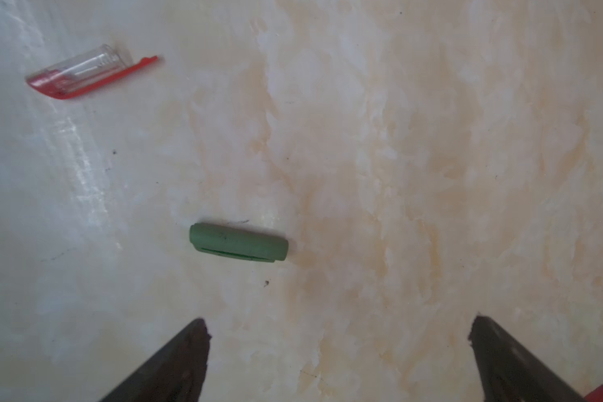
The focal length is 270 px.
The off-center distance of the dark green cap near (237, 242) from the gripper centerline is 60 mm left.
The forward offset of the dark green cap near (237, 242) from the gripper's fingertips along the approach axis is 69 mm.
